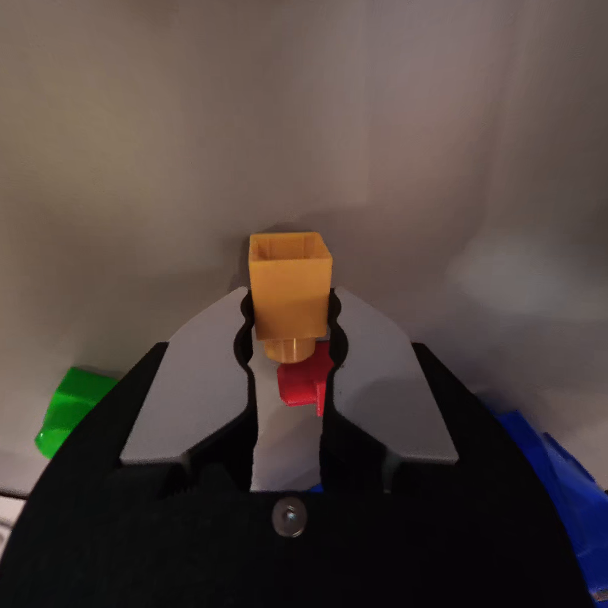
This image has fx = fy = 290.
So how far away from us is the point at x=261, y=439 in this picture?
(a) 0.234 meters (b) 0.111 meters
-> (a) 0.234 meters
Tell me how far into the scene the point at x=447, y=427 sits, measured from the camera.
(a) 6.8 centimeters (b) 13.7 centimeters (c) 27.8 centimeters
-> (a) 6.8 centimeters
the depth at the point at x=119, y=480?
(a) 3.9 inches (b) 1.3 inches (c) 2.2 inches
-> (c) 2.2 inches
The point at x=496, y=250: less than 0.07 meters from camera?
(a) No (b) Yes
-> (a) No
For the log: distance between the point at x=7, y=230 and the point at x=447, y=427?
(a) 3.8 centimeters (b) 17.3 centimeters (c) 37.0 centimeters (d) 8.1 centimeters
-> (b) 17.3 centimeters
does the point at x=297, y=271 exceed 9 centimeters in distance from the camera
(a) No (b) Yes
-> (b) Yes
